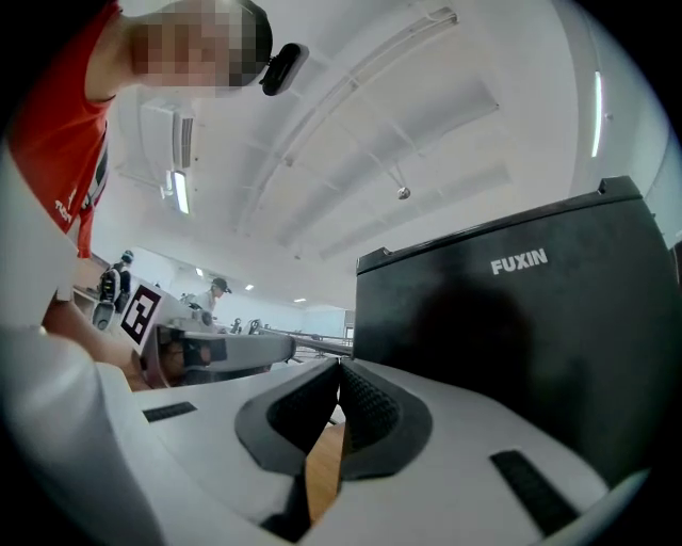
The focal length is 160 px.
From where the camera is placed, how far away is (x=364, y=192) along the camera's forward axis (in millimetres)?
3056

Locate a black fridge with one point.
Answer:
(512, 342)

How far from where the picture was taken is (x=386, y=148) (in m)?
2.10

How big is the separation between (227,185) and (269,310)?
18.481ft

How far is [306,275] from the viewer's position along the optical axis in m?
6.09

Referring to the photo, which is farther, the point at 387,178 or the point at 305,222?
the point at 305,222

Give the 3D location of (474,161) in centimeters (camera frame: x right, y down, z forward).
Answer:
(232.9, -199.2, 195.8)

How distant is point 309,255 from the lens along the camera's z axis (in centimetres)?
558.8

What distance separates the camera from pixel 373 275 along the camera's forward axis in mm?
207

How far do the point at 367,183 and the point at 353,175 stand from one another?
1.017 feet

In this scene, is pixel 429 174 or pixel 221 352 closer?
pixel 221 352

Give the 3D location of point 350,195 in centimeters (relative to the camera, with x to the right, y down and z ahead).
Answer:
(17.7, -155.9, 293.4)

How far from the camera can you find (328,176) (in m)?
2.70

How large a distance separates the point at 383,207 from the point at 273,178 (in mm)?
2357

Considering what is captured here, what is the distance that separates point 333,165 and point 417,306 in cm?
303.9

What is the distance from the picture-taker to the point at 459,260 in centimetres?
13.2

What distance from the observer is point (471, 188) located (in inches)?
96.44

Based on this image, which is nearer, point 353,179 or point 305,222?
point 353,179
